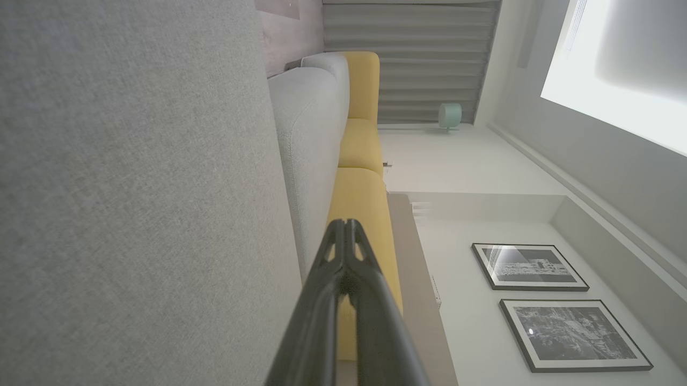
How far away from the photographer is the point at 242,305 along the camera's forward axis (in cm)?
26.1

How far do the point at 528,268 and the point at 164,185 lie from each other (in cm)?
204.6

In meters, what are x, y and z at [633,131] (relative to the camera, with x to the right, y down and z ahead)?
(2.034, -0.517, 1.717)

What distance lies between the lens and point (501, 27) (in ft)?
9.98

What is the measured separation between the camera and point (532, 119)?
2.85 m

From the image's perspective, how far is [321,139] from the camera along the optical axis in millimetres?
908

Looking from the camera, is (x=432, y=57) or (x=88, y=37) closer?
(x=88, y=37)

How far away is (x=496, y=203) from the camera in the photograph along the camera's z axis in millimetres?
2096

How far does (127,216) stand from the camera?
0.14m

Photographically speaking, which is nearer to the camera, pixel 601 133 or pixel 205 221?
pixel 205 221

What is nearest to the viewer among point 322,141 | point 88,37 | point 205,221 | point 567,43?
point 88,37

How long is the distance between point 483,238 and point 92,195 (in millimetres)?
2207

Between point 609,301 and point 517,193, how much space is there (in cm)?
91.3

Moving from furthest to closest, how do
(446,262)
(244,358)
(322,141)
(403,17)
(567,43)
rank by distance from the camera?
(403,17), (567,43), (446,262), (322,141), (244,358)

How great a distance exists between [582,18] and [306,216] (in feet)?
10.17

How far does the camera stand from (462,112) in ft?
12.03

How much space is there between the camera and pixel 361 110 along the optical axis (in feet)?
9.21

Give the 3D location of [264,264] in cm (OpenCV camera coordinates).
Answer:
(-9.6, 7.3, 31.9)

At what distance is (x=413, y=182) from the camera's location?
226.3 centimetres

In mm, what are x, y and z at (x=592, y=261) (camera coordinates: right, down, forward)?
(1666, 383, 1677)

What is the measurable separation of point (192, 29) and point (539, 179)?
278.5cm

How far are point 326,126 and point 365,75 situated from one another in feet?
6.37

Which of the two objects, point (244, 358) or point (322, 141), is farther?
point (322, 141)
